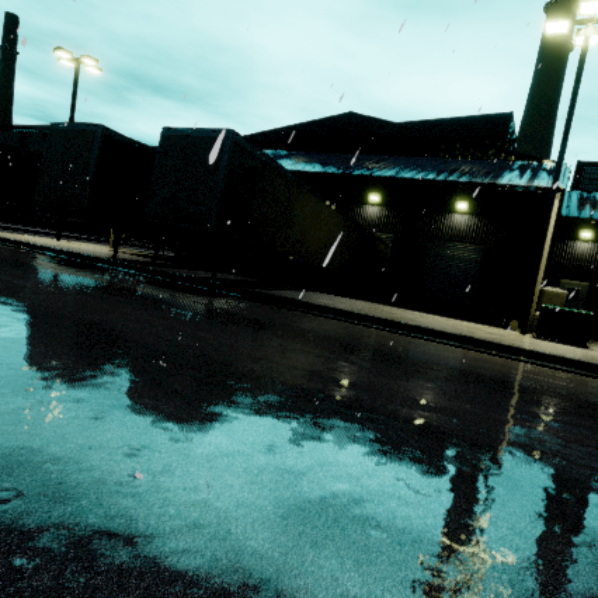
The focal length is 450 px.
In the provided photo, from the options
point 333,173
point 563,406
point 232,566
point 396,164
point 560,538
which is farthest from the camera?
point 396,164

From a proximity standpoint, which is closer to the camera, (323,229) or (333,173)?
(323,229)

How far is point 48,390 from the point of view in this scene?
3755 millimetres

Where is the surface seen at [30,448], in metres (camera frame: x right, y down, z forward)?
(-1.64, 0.92, 2.77)

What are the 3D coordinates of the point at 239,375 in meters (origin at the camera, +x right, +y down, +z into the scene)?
(-0.67, 0.88, 5.14)

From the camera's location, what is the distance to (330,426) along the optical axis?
397 centimetres

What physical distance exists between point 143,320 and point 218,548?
19.4 feet

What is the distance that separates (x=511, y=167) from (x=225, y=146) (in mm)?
14964

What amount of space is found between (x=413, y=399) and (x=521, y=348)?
625 cm

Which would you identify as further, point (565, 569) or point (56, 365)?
point (56, 365)

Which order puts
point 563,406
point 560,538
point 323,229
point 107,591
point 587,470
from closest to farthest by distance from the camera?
point 107,591
point 560,538
point 587,470
point 563,406
point 323,229

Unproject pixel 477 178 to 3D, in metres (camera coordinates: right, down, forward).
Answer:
(7.50, -4.99, 18.66)

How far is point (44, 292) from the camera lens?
28.7ft

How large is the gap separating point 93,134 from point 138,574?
15.4 m

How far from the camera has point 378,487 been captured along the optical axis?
9.69ft

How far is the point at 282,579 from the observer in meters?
1.97

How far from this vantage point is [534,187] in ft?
55.8

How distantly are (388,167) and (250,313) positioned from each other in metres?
14.3

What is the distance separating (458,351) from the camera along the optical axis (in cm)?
996

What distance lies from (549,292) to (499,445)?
15642 millimetres

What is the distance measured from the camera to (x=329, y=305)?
1330cm

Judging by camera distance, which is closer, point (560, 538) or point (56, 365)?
point (560, 538)

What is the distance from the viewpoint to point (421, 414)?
15.6 feet
